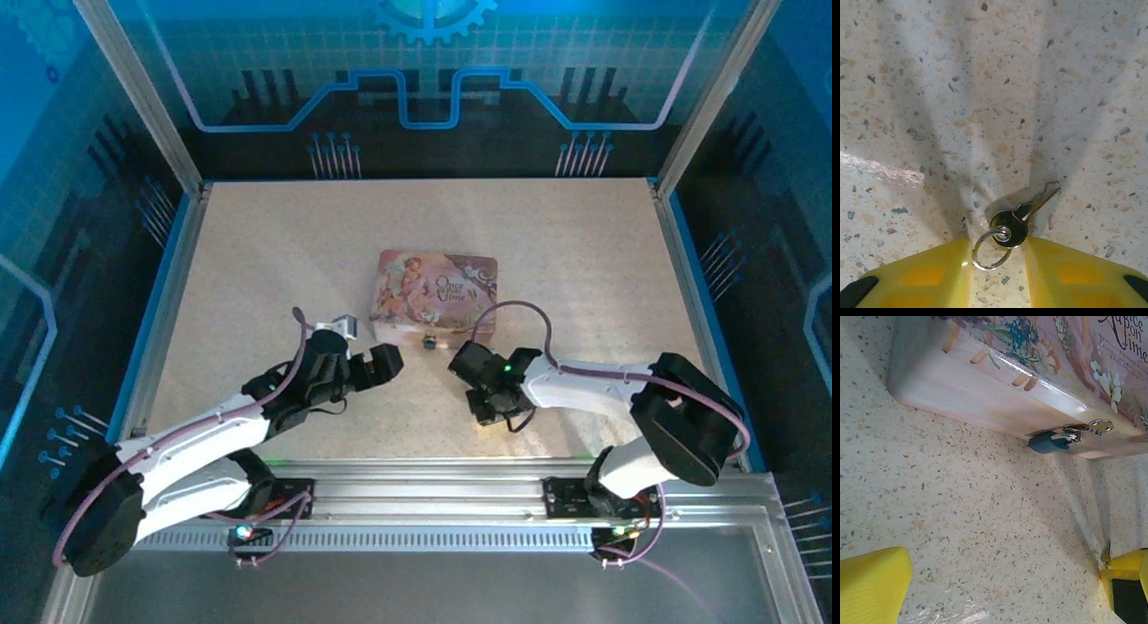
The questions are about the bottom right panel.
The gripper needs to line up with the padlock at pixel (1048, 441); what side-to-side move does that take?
Right by 17 millimeters
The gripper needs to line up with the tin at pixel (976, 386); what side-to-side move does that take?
Left by 26 millimeters
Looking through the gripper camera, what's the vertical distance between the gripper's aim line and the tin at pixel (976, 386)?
Up by 52 millimeters
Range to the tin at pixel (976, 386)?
129 millimeters
